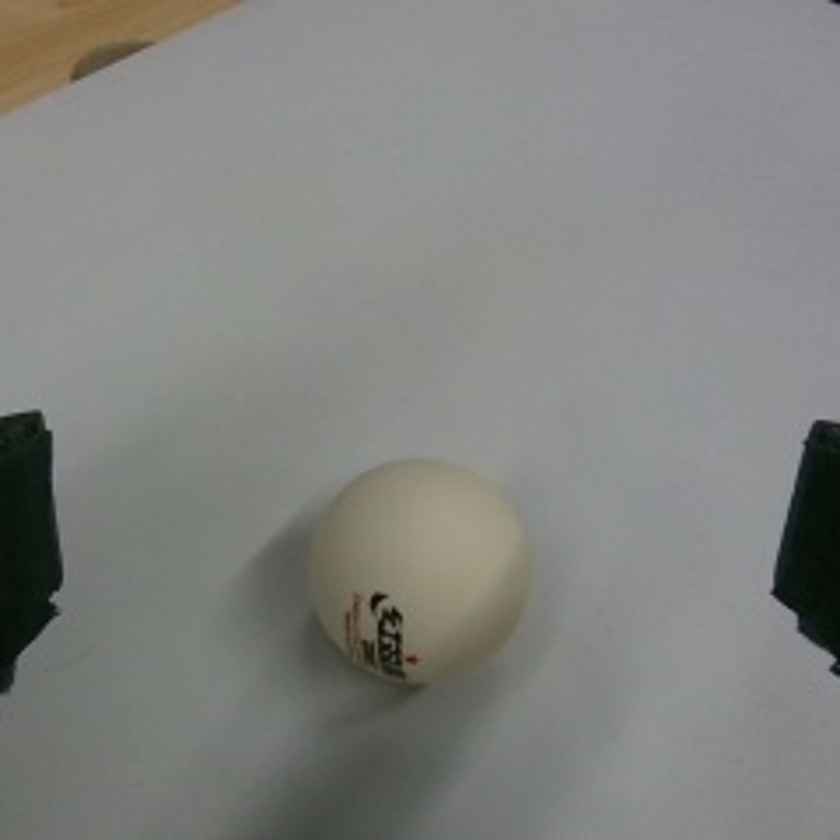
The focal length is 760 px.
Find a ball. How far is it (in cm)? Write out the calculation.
Location: (421, 565)
Edge pixels: (309, 570), (530, 570)
Apparent size = 530 - 309 = 221 px
True size ≈ 3.8 cm
Distance = focal length * true size / apparent size = 760 * 3.8 / 221 = 13.1 cm
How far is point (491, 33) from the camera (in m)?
0.294
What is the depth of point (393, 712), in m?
0.142
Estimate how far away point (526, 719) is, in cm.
14.5
